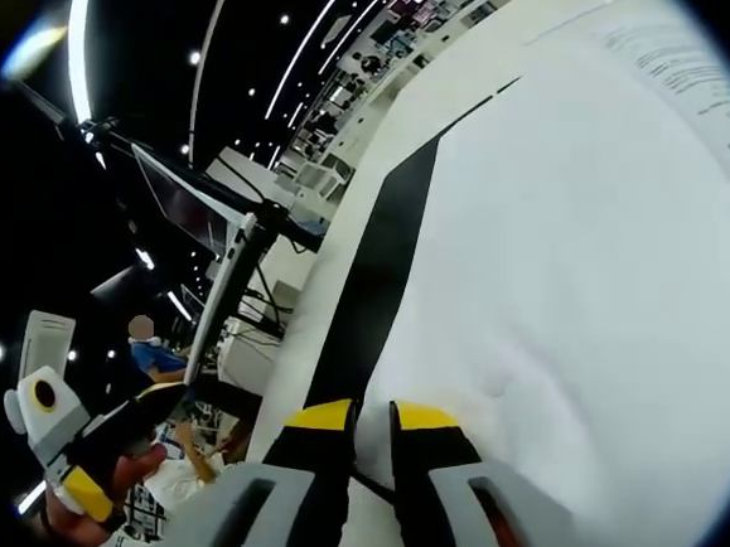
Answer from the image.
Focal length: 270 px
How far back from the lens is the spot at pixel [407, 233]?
Close to 20.9 centimeters.
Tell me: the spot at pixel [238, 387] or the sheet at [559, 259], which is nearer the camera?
That's the sheet at [559, 259].
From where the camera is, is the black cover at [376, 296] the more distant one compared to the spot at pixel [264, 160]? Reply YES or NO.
NO.
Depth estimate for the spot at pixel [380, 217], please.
Roughly 28.2 centimeters.
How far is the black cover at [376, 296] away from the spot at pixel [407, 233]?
Just about 5.6 centimeters.
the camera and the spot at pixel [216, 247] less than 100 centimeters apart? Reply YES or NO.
YES.
